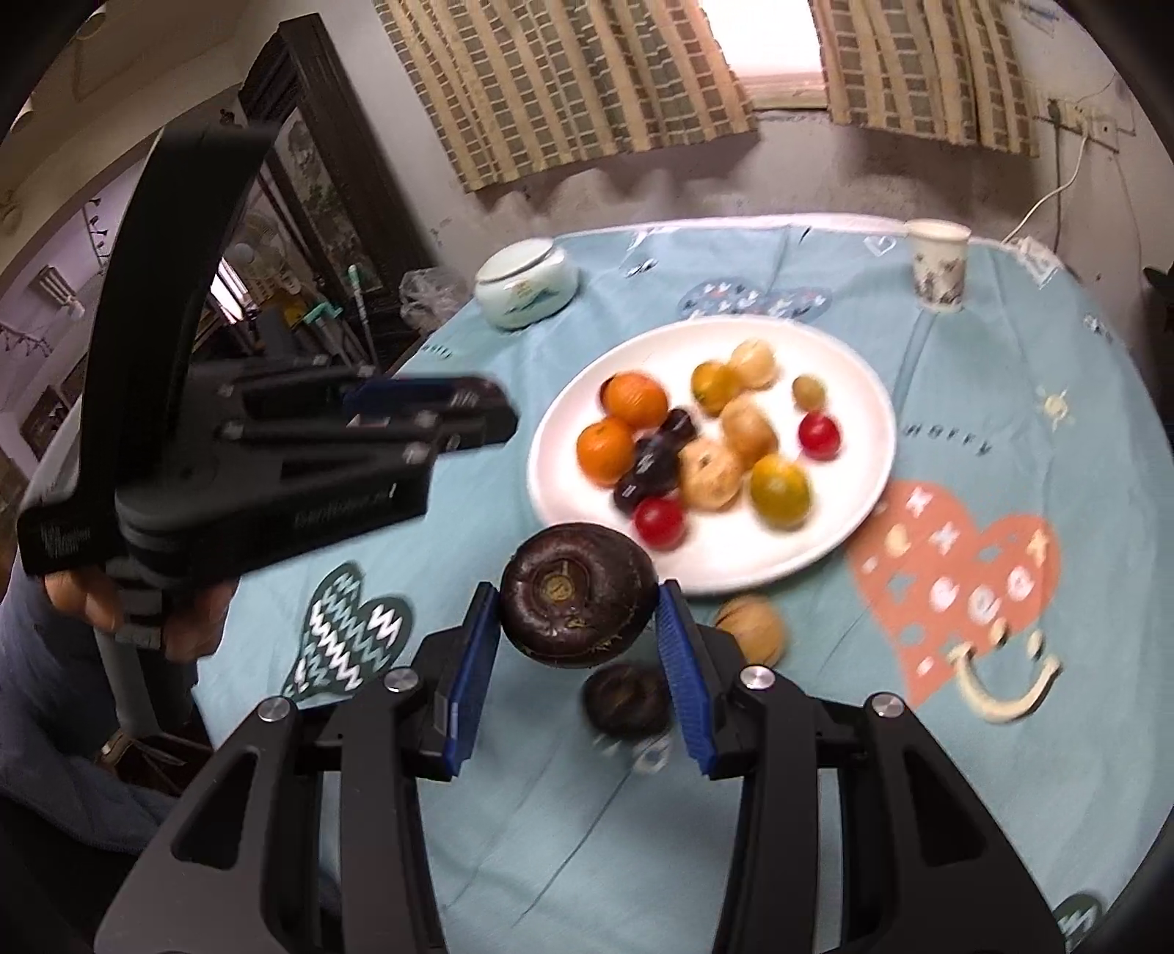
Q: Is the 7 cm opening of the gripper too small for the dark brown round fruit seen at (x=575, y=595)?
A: no
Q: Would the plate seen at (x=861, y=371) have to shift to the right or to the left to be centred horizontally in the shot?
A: left
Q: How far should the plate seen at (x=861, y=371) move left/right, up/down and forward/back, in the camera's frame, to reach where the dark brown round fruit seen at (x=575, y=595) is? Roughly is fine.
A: left: 20 cm, then down: 11 cm, then back: 16 cm
